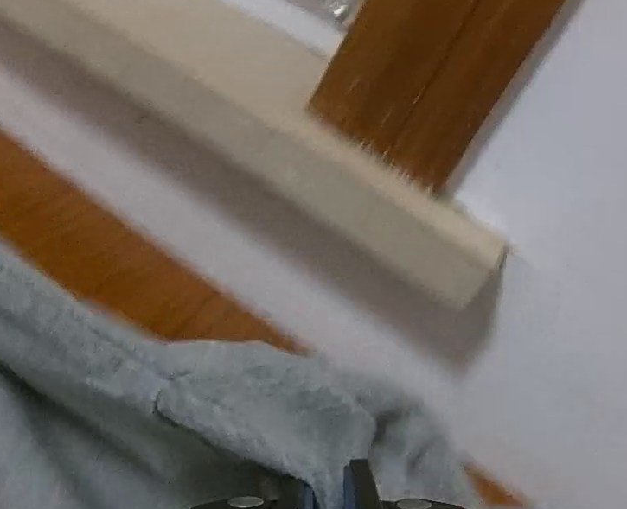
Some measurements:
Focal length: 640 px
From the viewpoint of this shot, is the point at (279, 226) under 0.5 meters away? Yes.
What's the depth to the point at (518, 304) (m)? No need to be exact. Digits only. 0.34
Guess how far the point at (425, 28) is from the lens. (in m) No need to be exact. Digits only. 0.31
